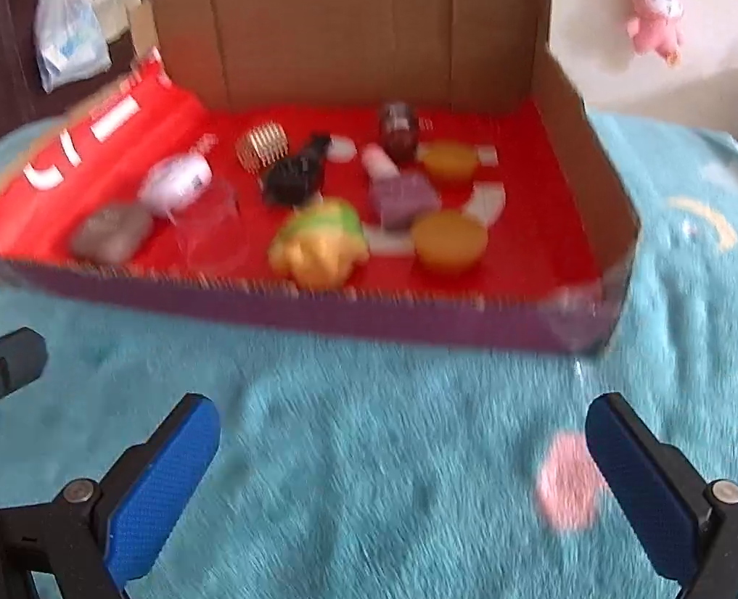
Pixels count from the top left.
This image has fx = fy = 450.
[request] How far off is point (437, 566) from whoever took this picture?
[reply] 4.9 in.
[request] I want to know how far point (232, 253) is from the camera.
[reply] 9.3 in.
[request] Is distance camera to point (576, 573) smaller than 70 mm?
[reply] Nope.
